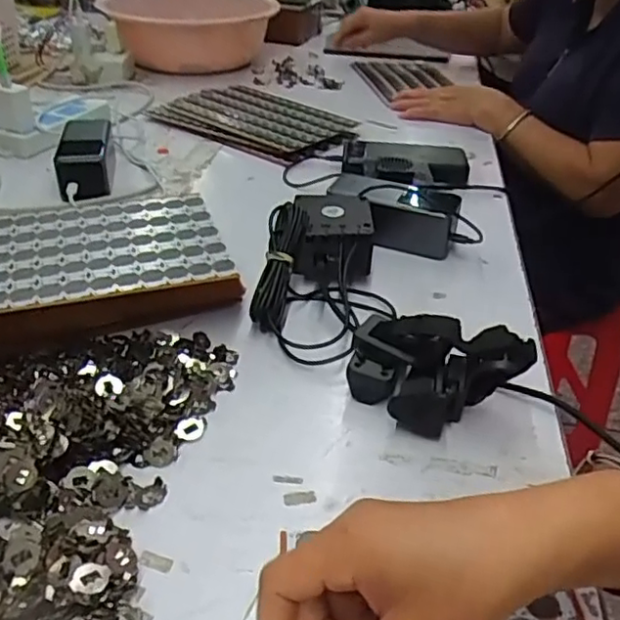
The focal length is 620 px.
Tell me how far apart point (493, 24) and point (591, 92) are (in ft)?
1.345

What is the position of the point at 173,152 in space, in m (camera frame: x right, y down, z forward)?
(-0.181, -0.209, 0.825)

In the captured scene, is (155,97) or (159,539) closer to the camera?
(159,539)

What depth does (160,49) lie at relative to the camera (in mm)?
1116

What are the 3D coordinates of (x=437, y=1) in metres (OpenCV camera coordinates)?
(0.334, -0.808, 1.630)

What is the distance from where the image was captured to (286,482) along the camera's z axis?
39.2cm

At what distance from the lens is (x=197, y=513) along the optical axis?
37.2cm

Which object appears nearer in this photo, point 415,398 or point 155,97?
point 415,398

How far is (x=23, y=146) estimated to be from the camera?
79.5 centimetres

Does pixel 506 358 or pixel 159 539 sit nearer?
pixel 159 539

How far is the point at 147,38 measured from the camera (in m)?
1.095

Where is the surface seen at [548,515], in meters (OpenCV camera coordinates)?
(0.108, 0.093, 0.282)

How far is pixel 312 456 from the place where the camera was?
412mm

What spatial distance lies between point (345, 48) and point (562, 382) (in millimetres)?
931

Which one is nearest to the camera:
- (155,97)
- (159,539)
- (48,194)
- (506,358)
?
(159,539)

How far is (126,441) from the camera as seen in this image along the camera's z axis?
0.395m

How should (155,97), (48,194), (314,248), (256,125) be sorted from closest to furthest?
(314,248) → (48,194) → (256,125) → (155,97)

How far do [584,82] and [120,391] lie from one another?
71.3 centimetres

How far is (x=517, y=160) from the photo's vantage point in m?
0.857

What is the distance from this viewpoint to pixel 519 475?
40.1 cm

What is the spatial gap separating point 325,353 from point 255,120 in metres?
0.531

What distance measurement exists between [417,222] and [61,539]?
1.372 feet

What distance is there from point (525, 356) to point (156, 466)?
0.245 metres
